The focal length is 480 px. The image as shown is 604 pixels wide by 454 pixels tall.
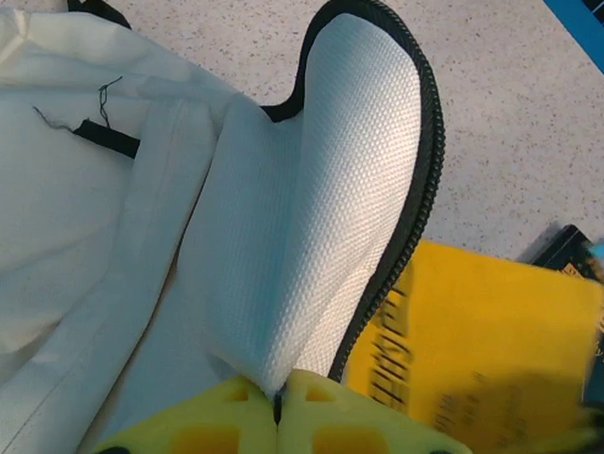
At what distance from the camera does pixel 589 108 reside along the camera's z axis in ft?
1.623

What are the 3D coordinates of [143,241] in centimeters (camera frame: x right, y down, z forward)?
(-9.6, 0.9, 28.5)

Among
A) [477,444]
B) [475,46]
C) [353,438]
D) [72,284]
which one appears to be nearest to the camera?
[353,438]

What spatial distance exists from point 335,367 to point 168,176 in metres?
0.224

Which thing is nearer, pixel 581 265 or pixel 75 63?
pixel 75 63

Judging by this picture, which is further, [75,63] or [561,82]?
[561,82]

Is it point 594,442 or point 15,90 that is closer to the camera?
point 594,442

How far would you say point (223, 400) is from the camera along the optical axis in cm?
7.7

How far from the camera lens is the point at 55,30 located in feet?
1.093

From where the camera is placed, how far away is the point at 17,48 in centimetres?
32.8

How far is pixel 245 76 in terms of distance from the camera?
0.399 m

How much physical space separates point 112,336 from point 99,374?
21mm

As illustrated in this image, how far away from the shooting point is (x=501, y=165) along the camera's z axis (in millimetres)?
437

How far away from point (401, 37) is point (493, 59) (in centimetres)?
44.1

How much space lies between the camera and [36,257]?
28.7 centimetres

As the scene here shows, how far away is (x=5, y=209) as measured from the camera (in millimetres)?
291

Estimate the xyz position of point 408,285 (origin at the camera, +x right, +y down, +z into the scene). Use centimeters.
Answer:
(4.2, 2.3, 19.3)

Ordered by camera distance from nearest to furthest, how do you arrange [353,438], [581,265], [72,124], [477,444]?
[353,438] < [477,444] < [72,124] < [581,265]

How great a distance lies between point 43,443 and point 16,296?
0.087 metres

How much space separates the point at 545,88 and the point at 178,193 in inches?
15.50

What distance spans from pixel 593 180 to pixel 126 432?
499 millimetres

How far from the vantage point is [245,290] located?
0.334ft

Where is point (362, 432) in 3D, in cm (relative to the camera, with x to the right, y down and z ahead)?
(0.9, 3.0, 7.1)
